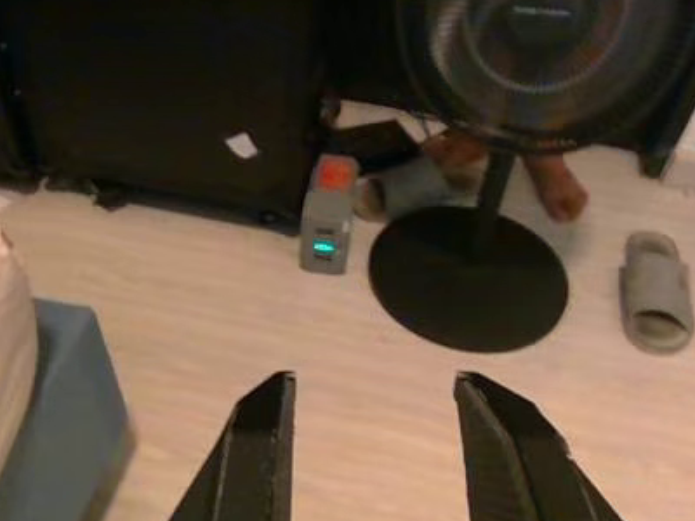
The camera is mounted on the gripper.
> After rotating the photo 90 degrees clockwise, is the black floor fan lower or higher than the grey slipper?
higher
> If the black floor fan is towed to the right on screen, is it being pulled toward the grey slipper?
yes
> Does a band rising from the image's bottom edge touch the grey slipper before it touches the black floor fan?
yes
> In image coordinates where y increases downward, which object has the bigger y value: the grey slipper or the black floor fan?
the grey slipper
